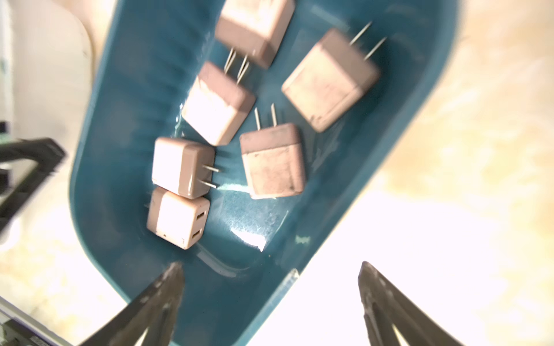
<question>how about the bin at (119, 150), is it farther than 0.1 meters from the camera
Write 1 for yes and 0 for no.</question>
<answer>1</answer>
<question>Between the bin at (119, 150) and the plugs at (273, 164), how far is it? Measure in meters.</question>
<answer>0.129 meters.</answer>
<question>Is the plugs at (273, 164) less than 0.078 meters out from the lens? Write 1 for yes and 0 for no.</question>
<answer>0</answer>
<question>So how far is the spot at pixel (273, 176) from the spot at pixel (158, 291)? Measure in meters.</question>
<answer>0.085 meters.</answer>
